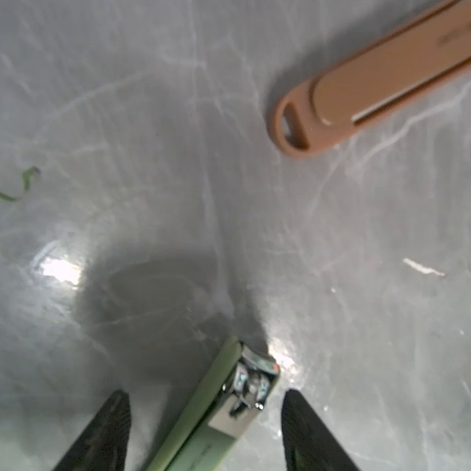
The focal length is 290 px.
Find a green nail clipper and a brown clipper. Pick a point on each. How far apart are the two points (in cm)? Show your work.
Green nail clipper: pixel (200, 451), depth: about 9.9 cm
Brown clipper: pixel (396, 70), depth: about 8.0 cm
Offset across the image: about 12.4 cm
Depth offset = 9.9 - 8.0 = 1.9 cm
Distance = sqrt(offset across the image^2 + depth offset^2) = sqrt(12.4^2 + 1.9^2) = 12.5 cm
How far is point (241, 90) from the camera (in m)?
0.083
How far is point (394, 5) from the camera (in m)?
0.085
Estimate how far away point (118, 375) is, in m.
0.096
